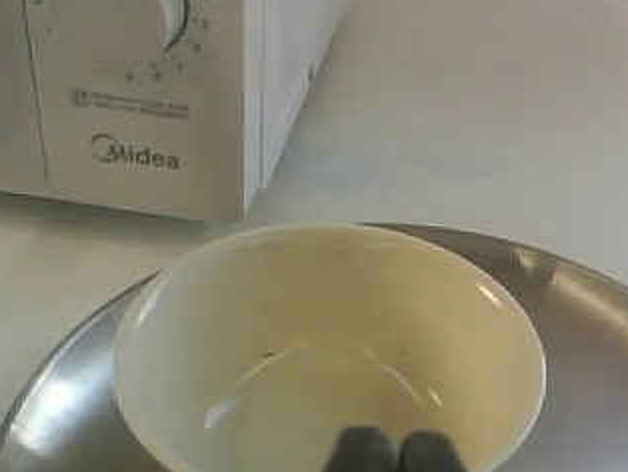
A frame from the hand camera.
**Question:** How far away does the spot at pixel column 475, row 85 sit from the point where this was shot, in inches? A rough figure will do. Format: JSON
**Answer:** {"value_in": 23}

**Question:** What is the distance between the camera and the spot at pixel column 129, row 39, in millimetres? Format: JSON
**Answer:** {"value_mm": 358}

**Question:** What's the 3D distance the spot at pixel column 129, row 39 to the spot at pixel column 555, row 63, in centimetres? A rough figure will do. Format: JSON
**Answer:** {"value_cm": 35}

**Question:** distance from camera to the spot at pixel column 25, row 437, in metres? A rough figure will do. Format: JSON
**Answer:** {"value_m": 0.32}

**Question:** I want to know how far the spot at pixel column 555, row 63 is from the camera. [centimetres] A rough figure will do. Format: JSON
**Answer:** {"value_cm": 62}

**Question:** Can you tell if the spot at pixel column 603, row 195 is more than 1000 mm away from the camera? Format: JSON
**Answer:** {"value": false}

